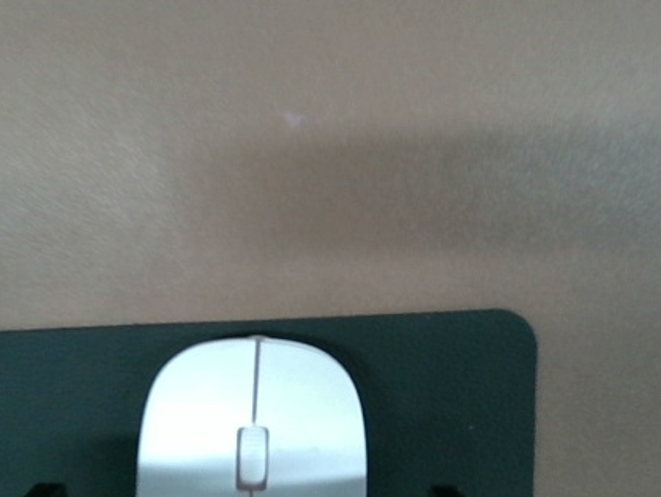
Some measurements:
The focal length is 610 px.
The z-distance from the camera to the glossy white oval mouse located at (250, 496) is 14 centimetres.
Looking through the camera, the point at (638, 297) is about 17 centimetres away.
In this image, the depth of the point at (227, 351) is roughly 15 centimetres.
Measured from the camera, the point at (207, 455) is 14 centimetres away.
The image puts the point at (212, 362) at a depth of 15 centimetres.
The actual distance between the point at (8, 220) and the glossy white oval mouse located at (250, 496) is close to 10 centimetres.
